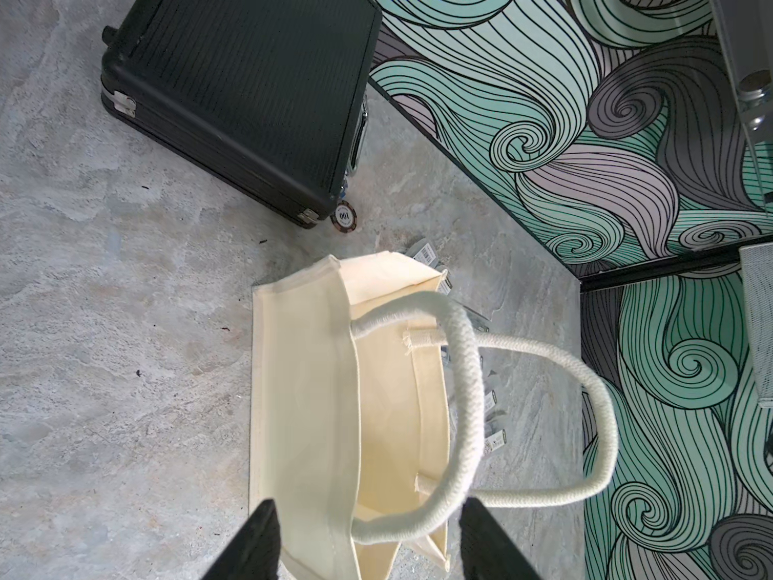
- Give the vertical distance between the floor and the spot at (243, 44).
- Approx. 5.3 centimetres.
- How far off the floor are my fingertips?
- Approx. 26.1 centimetres.
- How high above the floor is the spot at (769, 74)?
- Approx. 36.1 centimetres.
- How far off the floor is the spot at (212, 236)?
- Approx. 0.0 centimetres.
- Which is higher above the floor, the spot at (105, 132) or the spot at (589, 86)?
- The spot at (589, 86).
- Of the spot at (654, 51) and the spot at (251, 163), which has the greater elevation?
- The spot at (654, 51).
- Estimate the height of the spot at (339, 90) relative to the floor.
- Approx. 5.8 centimetres.
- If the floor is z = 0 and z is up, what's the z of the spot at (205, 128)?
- Approx. 5.2 centimetres.
